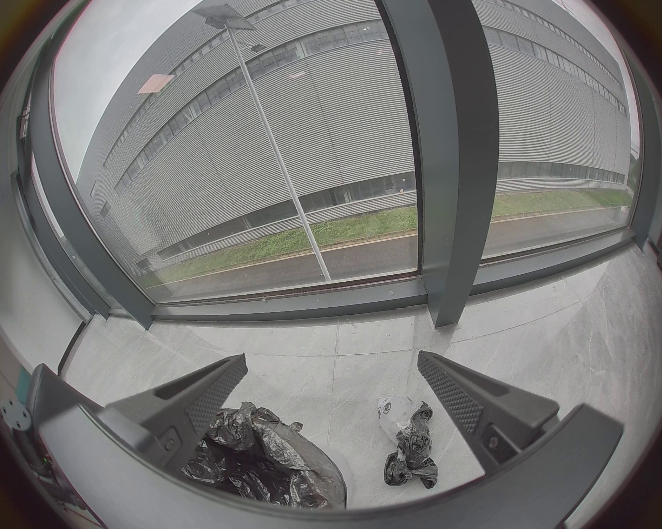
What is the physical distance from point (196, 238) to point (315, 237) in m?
0.38

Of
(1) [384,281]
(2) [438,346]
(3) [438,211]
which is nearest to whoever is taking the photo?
(3) [438,211]

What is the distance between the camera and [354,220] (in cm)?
40.8

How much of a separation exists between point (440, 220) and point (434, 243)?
7.0cm

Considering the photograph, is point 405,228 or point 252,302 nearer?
point 405,228

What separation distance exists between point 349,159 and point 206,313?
29.37 inches

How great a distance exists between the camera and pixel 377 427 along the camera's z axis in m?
0.29

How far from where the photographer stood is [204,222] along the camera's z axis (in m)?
0.44

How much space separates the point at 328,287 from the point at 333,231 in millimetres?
195

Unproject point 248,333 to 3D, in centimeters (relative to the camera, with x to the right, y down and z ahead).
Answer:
(-28.2, 23.5, 57.0)

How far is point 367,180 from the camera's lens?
344mm

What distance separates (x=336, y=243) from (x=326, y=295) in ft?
0.56

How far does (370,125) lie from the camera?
276 millimetres

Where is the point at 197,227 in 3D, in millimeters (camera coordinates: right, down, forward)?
(-387, -107, 452)

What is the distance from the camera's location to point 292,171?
13.51 inches

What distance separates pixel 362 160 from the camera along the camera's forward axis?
12.57 inches

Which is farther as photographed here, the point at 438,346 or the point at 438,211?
the point at 438,346

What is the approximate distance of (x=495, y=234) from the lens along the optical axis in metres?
0.38

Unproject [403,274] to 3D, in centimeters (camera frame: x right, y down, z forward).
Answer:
(20.6, 2.8, 50.0)

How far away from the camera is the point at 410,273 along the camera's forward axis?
0.49 m

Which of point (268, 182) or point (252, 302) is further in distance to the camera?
point (252, 302)

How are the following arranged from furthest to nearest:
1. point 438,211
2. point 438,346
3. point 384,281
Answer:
point 384,281, point 438,346, point 438,211

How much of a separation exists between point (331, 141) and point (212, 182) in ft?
0.95
